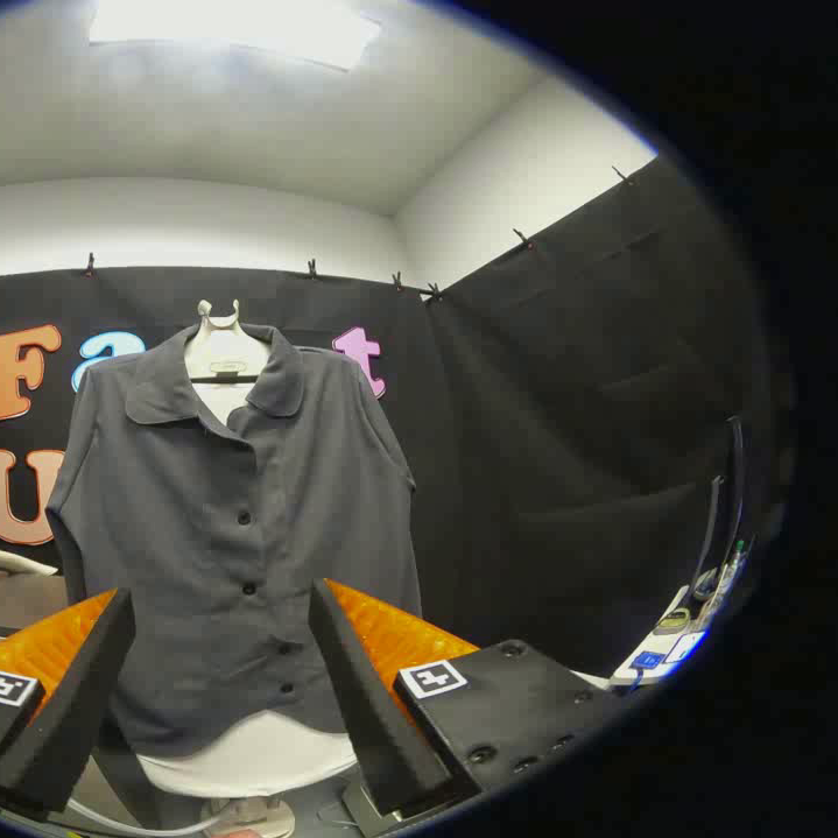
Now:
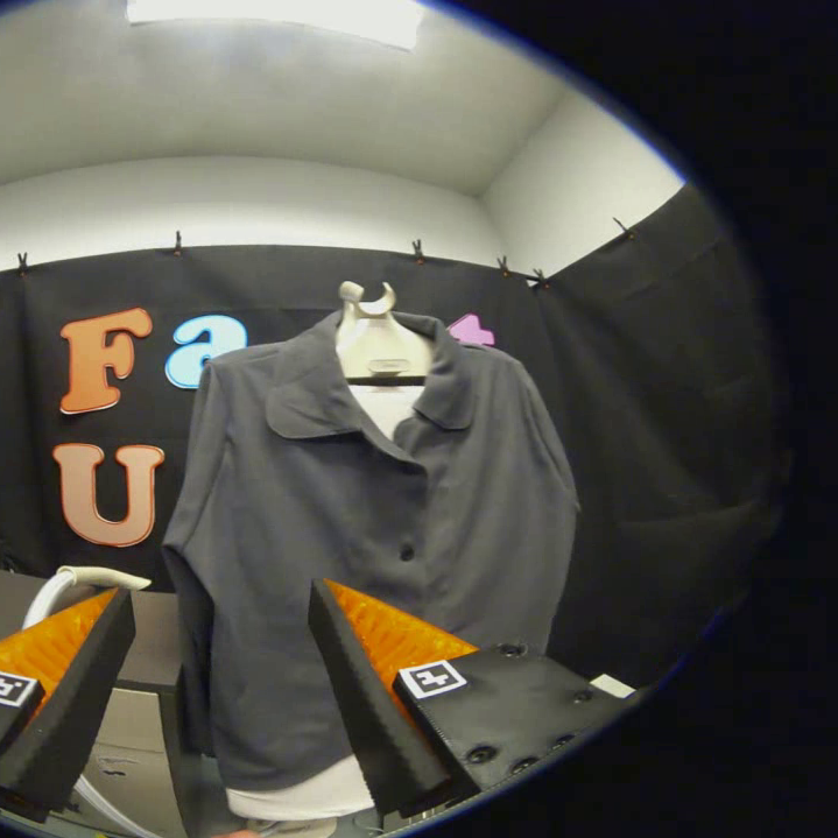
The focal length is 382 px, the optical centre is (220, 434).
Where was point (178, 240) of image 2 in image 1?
[91, 261]
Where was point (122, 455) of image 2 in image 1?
[32, 459]
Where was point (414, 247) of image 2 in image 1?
[309, 266]
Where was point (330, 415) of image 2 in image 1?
[174, 405]
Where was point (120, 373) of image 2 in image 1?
[31, 384]
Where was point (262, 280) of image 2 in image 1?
[164, 299]
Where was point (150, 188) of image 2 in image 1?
[74, 207]
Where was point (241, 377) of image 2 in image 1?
[110, 378]
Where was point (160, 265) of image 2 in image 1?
[72, 284]
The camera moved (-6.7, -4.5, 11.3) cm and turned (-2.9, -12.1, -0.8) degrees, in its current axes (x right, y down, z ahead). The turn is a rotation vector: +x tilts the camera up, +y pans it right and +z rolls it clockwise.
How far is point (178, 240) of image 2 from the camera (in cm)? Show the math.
Match in image 1: (91, 261)
Lens distortion: too large to triangulate
Estimated depth ≈ 115.9 cm
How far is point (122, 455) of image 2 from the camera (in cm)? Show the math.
Match in image 1: (32, 459)
Lens distortion: too large to triangulate
Estimated depth ≈ 108.9 cm
